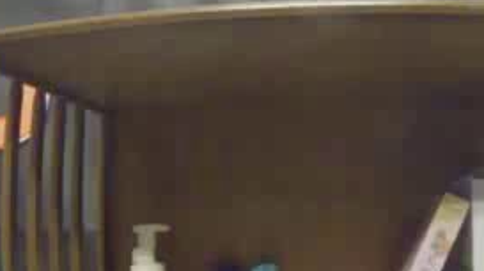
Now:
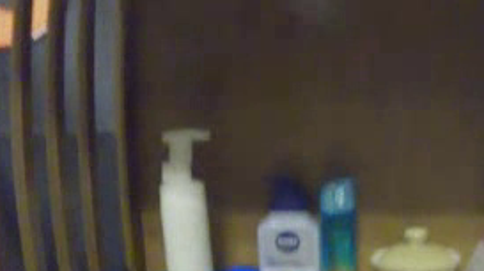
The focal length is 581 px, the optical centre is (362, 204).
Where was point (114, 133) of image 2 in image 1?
[95, 226]
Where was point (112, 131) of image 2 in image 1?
[94, 224]
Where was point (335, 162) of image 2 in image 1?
[263, 248]
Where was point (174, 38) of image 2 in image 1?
[141, 151]
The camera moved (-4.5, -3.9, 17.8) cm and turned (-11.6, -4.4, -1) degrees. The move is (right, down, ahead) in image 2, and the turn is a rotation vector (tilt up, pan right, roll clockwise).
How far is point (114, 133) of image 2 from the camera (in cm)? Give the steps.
Match in image 1: (95, 226)
Lens distortion: too large to triangulate
Depth by eye ≈ 57.0 cm
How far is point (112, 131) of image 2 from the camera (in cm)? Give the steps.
Match in image 1: (94, 224)
Lens distortion: too large to triangulate
Depth by eye ≈ 56.9 cm
